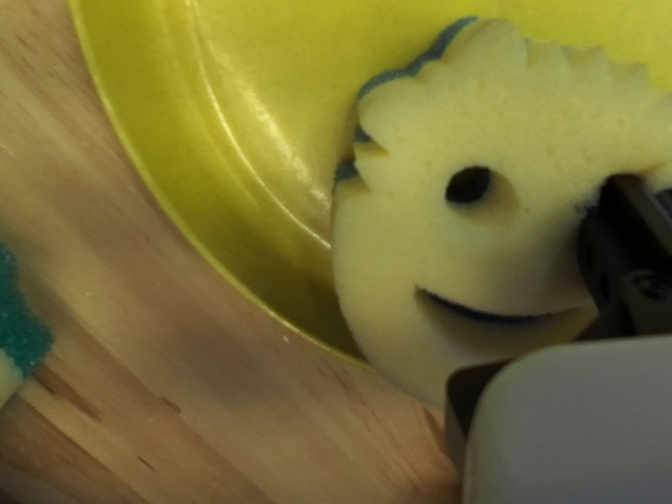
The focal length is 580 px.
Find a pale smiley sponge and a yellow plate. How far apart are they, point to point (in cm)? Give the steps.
Pale smiley sponge: at (513, 117), depth ≈ 13.9 cm
Yellow plate: at (246, 10), depth ≈ 15.9 cm
Offset in the image plane ≈ 7.6 cm
Depth offset = 15.9 - 13.9 = 2.0 cm
Straight-line distance = sqrt(offset in the image plane^2 + depth offset^2) = sqrt(7.6^2 + 2.0^2) = 7.9 cm
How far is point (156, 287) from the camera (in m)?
0.188
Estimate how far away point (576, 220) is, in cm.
14.9
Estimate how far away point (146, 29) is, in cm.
15.4
